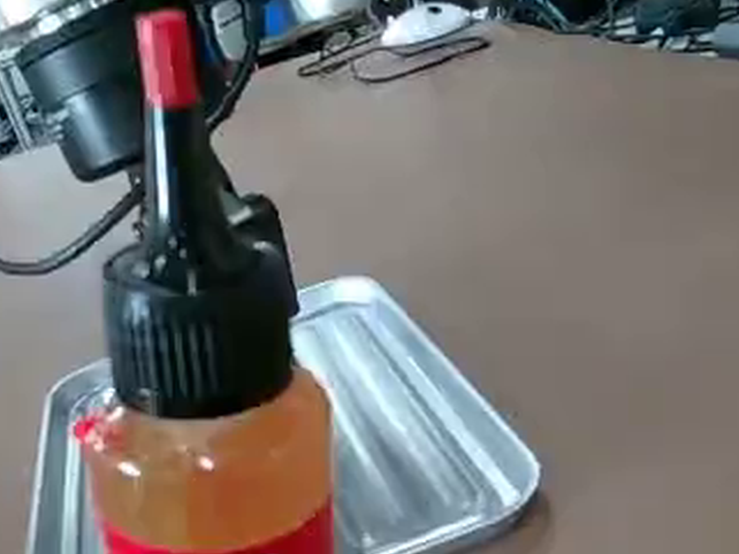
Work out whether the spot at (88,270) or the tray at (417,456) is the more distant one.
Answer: the spot at (88,270)
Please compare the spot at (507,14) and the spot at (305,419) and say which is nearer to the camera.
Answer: the spot at (305,419)
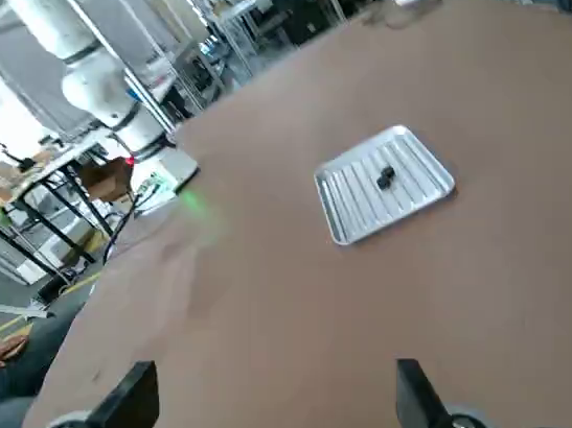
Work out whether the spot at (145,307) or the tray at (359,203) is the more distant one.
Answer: the spot at (145,307)
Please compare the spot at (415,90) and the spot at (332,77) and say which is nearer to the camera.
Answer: the spot at (415,90)
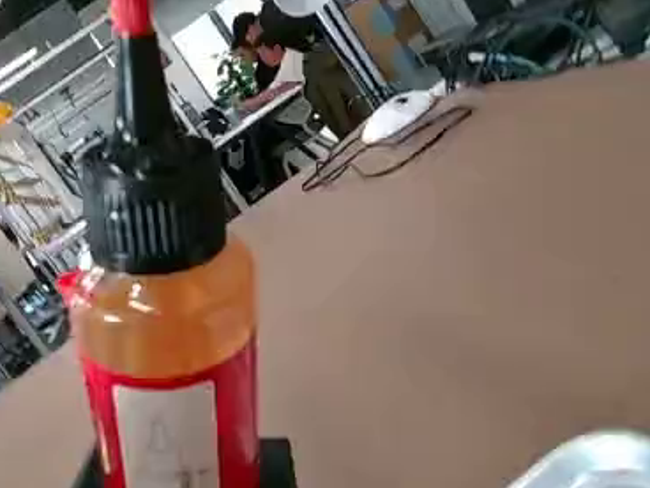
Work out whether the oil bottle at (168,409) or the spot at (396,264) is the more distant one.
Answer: the spot at (396,264)
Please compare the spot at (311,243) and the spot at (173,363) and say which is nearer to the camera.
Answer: the spot at (173,363)
